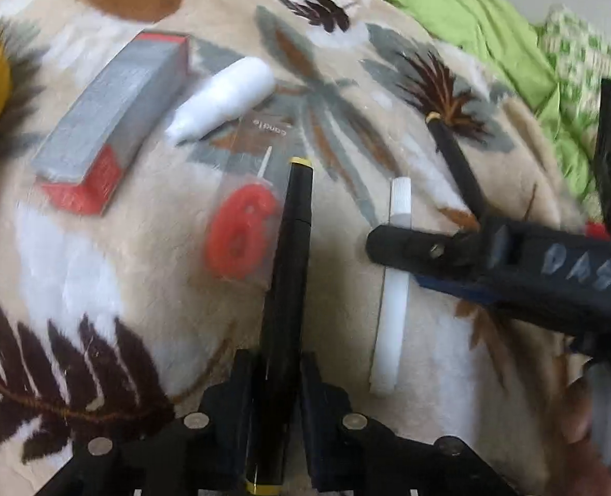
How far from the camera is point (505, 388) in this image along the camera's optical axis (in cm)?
17.5

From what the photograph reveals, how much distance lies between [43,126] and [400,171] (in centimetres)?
20.5

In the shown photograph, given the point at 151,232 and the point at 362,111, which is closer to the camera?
the point at 151,232

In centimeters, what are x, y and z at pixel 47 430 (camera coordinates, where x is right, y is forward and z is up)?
(-8.9, 7.0, -6.2)

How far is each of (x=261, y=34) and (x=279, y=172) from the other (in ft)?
0.373

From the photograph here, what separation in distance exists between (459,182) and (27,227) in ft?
0.885

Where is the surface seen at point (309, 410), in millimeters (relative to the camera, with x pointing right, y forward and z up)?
(2, 83, -46)

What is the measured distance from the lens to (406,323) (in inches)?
6.16

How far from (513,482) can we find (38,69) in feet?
1.386

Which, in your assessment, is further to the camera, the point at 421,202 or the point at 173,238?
the point at 421,202

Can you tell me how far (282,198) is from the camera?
0.148 meters

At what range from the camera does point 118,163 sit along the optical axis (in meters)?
0.106

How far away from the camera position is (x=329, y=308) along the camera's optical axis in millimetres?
140

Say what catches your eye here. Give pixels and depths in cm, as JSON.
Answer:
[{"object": "black marker", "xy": [286, 300], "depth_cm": 12.2}, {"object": "small white bottle", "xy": [221, 105], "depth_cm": 13.6}, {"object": "leaf-patterned blanket", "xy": [71, 321], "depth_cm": 9.0}]

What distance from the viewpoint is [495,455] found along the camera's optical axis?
0.498 ft

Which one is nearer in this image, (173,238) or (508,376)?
(173,238)

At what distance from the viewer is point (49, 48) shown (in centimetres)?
12.1

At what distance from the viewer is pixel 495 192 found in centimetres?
23.2
